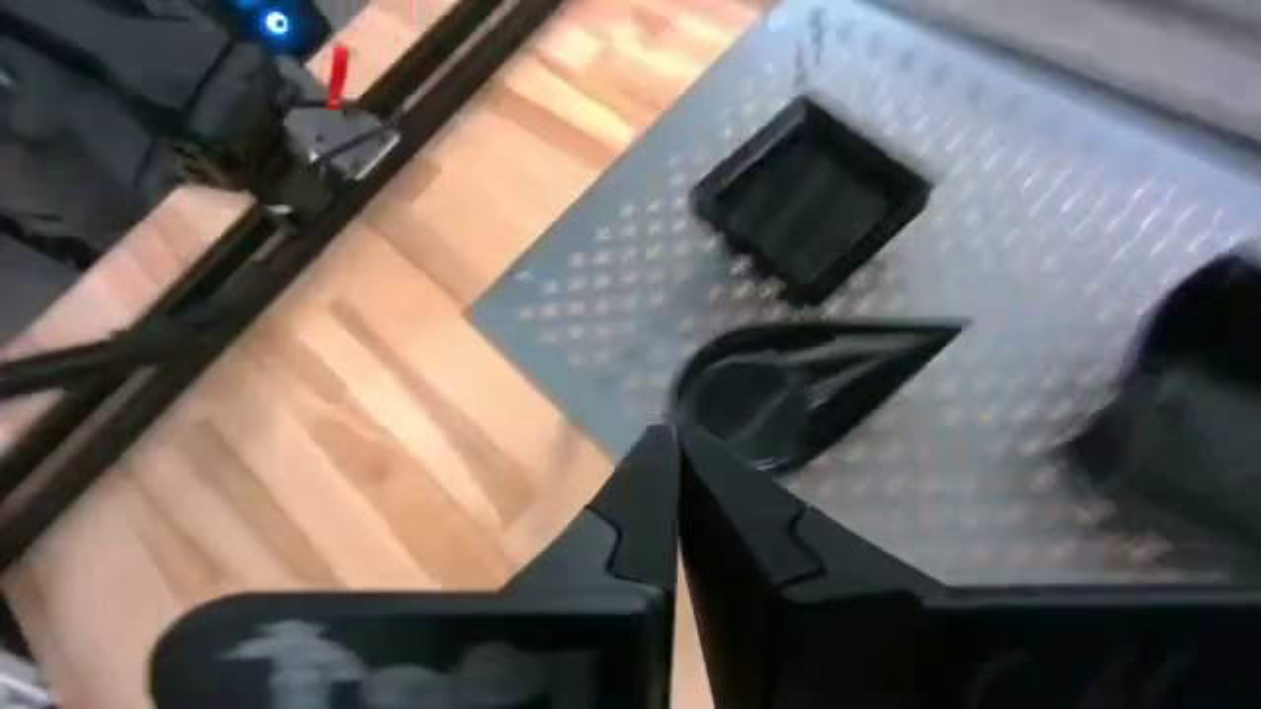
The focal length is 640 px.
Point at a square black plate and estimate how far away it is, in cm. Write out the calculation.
Location: (808, 197)
Edge pixels: (752, 138), (872, 257)
Span in the image = √((872 − 752)² + (257 − 138)²) = 169 px
Physical span ≈ 6.5 cm
Distance = focal length × physical span / span in the image = 640 × 6.5 / 169 = 24.6 cm
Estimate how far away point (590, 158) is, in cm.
49.0
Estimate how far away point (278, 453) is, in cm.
46.1
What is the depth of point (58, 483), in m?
0.483
